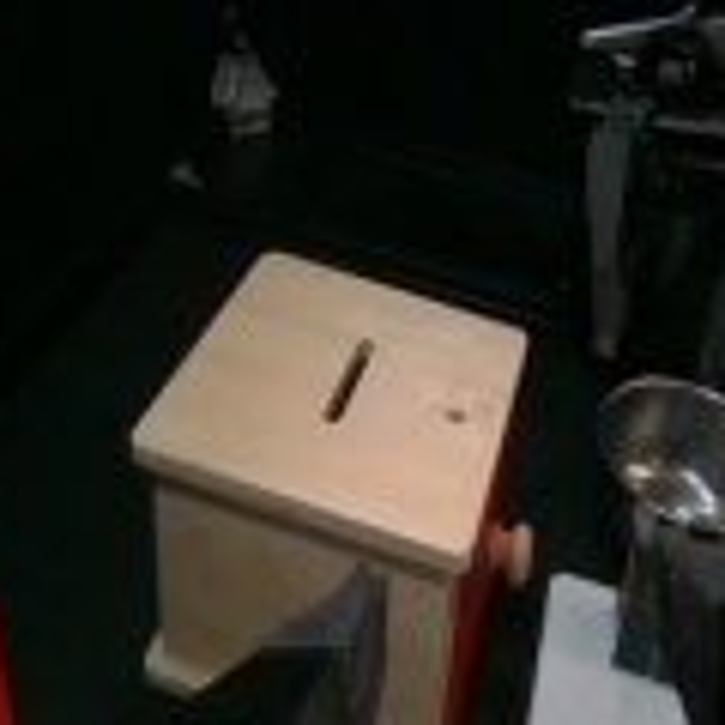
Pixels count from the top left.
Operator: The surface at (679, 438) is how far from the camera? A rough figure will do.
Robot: about 21 inches
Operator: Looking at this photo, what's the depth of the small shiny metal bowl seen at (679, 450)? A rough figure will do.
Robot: about 21 inches
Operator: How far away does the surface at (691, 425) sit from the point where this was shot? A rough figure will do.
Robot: about 21 inches
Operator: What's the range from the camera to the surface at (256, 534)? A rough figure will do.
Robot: about 16 inches
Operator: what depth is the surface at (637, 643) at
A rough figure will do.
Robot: about 18 inches
